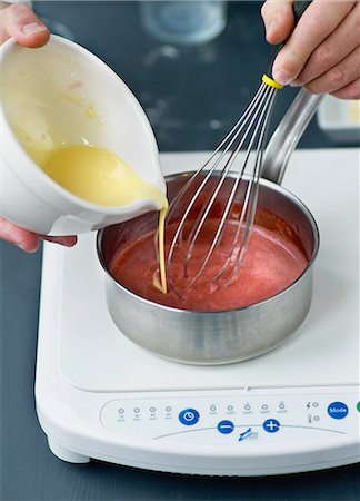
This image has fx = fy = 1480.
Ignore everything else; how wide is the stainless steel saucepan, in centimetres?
roughly 12.9 cm
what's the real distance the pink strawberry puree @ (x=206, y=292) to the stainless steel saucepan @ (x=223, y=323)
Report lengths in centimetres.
roughly 7.0 cm
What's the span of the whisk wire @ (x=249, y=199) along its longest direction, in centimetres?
roughly 16.4 cm
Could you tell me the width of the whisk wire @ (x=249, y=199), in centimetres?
roughly 5.3 cm
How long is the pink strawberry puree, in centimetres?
roughly 13.9 cm
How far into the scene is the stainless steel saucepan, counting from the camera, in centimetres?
roughly 99.3 cm
